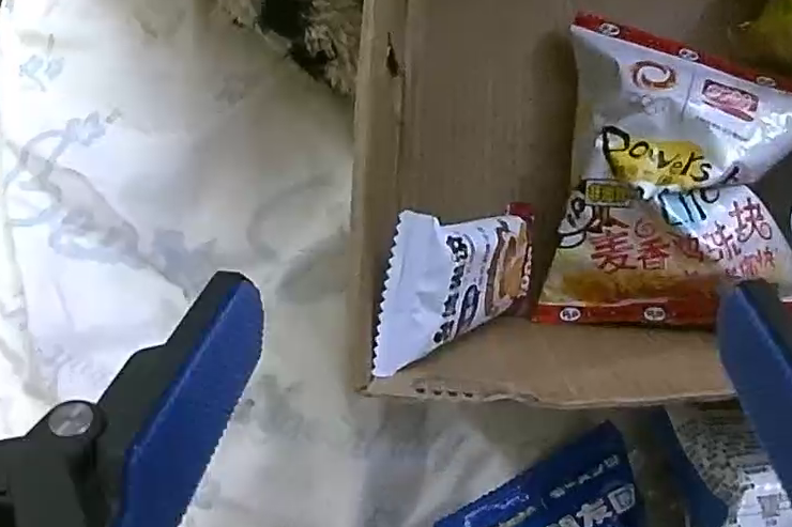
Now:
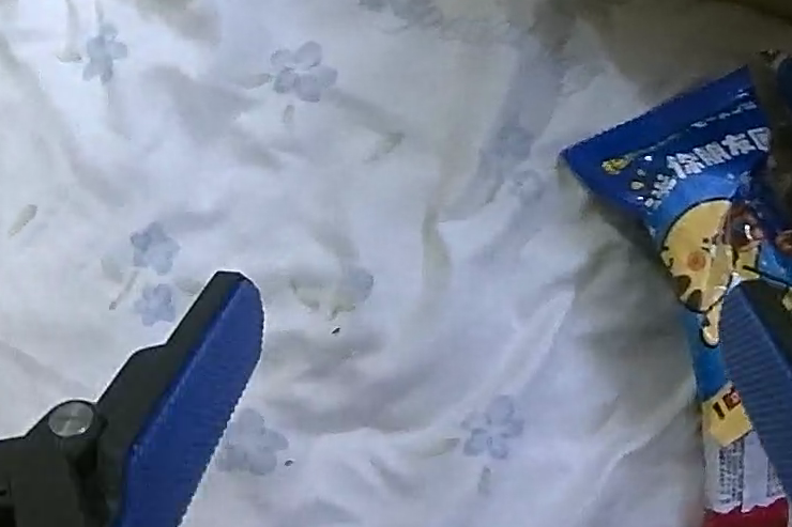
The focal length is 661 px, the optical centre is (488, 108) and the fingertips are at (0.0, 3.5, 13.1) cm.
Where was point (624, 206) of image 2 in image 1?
out of view
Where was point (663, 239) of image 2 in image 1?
out of view
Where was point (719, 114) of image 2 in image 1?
[579, 479]
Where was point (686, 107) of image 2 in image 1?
[548, 472]
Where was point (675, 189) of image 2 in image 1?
out of view
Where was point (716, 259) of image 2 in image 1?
out of view
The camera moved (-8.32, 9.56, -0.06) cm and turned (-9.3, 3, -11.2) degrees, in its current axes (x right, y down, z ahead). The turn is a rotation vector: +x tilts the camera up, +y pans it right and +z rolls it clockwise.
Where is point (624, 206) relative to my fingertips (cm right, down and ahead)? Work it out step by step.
Same point in image 1: out of view, so can't triangulate
Depth by eye: about 21.0 cm
Right of the camera = (x - centre x) * depth / focal length = (624 - 488) * 21.0 / 661 = 4.3 cm
Down from the camera = (y - centre y) * depth / focal length = (206 - 108) * 21.0 / 661 = 3.1 cm
Offset = (right, down, depth) - fingertips = (4.3, 3.1, 21.0) - (0.0, 3.5, 13.1) = (4.3, -0.4, 7.9) cm
Between the fingers? no
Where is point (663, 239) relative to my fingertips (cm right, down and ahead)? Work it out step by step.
Same point in image 1: out of view, so can't triangulate
Depth by eye: about 19.5 cm
Right of the camera: about 5.3 cm
Down from the camera: about 4.1 cm
Offset = (right, down, depth) - fingertips = (5.3, 4.1, 19.5) - (0.0, 3.5, 13.1) = (5.3, 0.6, 6.4) cm
Between the fingers? no
